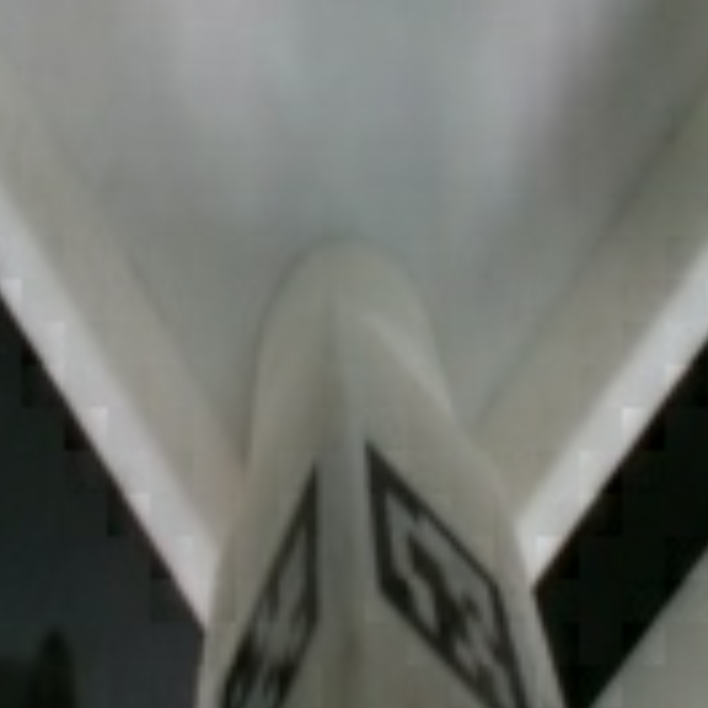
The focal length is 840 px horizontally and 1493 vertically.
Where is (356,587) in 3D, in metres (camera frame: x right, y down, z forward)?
(0.000, 0.012, 0.077)

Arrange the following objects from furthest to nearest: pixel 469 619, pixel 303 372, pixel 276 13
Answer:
pixel 276 13 > pixel 303 372 > pixel 469 619

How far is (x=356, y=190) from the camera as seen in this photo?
0.147m

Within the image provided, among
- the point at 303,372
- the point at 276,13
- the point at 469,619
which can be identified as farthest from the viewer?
the point at 276,13

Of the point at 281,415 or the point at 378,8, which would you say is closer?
the point at 281,415

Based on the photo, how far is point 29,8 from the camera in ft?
0.455

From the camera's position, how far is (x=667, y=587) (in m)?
0.167

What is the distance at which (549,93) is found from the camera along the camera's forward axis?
146 millimetres

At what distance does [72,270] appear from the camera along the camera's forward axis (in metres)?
0.128

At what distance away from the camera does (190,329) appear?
0.150 metres

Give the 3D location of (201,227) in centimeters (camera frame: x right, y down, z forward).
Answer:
(-2.7, -1.2, 14.7)

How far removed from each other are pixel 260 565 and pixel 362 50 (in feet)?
0.195

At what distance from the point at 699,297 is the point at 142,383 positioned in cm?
8.6

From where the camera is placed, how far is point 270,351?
0.475ft

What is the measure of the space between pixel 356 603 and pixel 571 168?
88 mm

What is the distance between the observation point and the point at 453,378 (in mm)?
155

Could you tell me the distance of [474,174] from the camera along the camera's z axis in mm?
148

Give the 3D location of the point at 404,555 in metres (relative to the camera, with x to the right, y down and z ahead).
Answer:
(0.005, 0.012, 0.088)

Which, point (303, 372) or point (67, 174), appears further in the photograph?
point (67, 174)

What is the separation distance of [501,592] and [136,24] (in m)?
0.081

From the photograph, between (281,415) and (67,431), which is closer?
(281,415)

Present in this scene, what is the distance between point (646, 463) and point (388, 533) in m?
0.091

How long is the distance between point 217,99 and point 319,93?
0.057 ft
